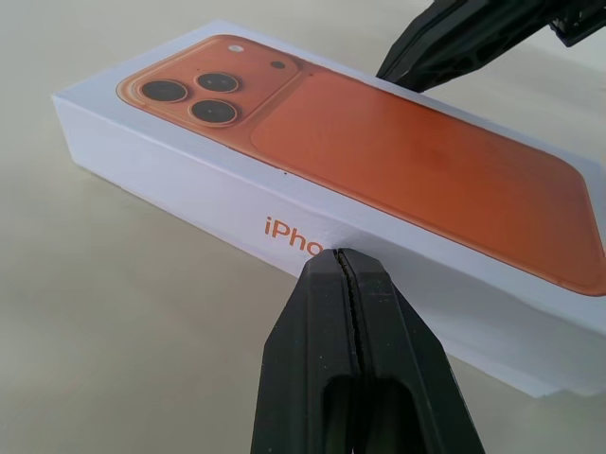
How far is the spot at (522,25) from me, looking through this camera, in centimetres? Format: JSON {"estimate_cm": 13.6}
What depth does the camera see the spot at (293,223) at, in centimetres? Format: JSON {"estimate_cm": 10.4}
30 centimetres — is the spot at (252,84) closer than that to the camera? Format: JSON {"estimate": true}
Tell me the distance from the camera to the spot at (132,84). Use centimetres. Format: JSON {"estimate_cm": 12.4}
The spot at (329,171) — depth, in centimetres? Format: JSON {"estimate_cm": 10.8}
